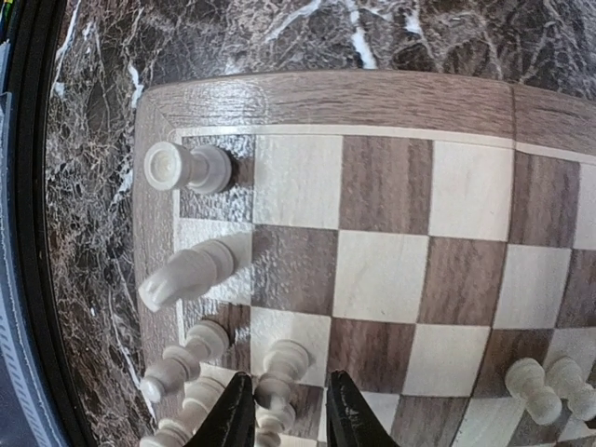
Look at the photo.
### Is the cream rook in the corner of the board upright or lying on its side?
Upright

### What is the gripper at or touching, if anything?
Its dark fingertips are at a cream chess piece near the bottom of the view.

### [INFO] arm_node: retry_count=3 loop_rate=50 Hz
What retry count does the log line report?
The log line reports a retry count of 3.

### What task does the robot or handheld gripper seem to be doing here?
It seems to be picking up or placing a piece on a chess board.

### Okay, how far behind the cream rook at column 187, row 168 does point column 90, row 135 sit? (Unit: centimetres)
Roughly 7.1 centimeters

